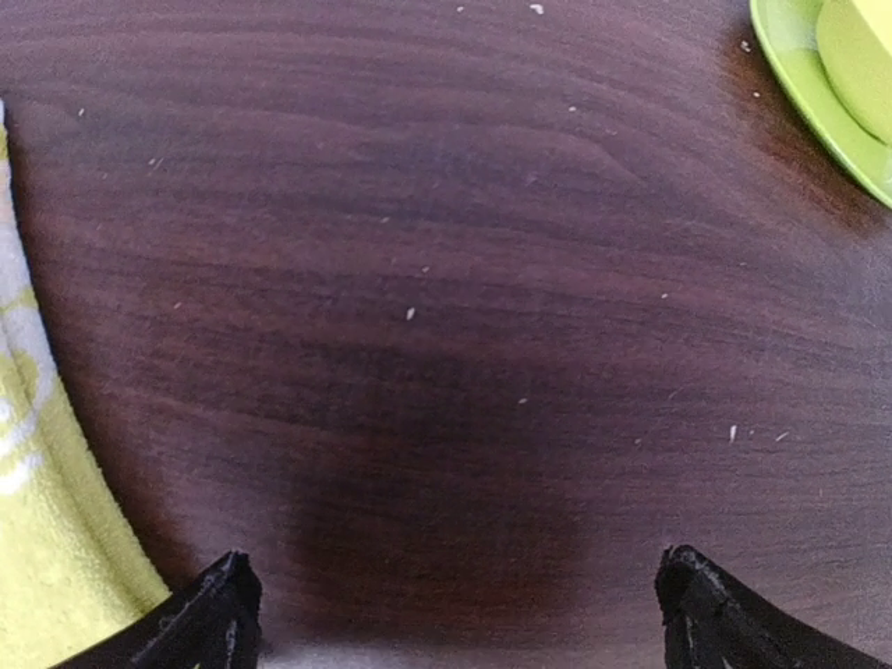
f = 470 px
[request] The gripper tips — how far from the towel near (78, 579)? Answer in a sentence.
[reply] The fingertips are 9.6 cm from the towel near (78, 579).
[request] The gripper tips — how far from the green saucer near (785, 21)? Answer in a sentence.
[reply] The fingertips are 29.3 cm from the green saucer near (785, 21).
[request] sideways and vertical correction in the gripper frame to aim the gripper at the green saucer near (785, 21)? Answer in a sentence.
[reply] Aligning the claw with the green saucer near (785, 21) in gripper coordinates takes 17.6 cm right and 17.0 cm up.
